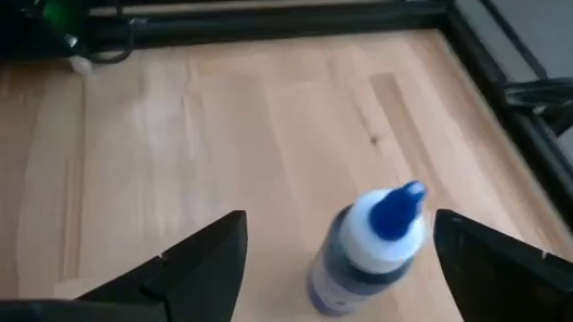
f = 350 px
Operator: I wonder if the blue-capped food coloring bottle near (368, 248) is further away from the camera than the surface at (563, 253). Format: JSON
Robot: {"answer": false}
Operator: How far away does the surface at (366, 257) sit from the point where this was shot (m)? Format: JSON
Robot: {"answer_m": 0.120}
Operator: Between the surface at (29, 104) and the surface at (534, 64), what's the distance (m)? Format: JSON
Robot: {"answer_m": 2.065}
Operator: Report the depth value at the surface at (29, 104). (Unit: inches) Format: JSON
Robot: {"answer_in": 9.8}
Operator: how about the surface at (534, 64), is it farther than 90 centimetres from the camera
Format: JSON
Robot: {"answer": true}
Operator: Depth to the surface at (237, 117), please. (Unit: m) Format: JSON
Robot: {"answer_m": 0.257}
